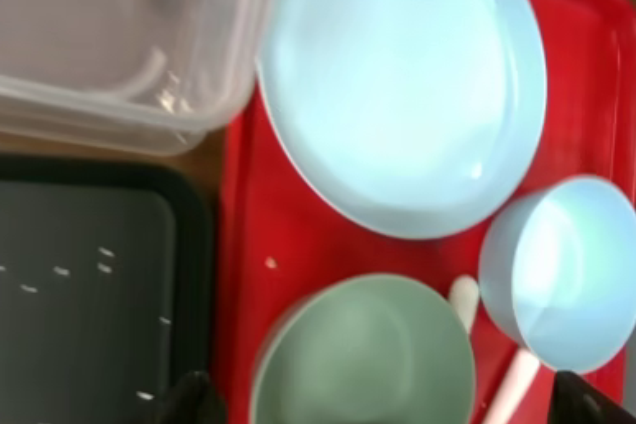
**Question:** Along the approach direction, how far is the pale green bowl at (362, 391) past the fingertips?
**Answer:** 15.4 cm

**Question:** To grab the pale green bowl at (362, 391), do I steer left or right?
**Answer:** left

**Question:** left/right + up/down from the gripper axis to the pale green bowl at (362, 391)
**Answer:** left by 1.4 cm, down by 15.2 cm

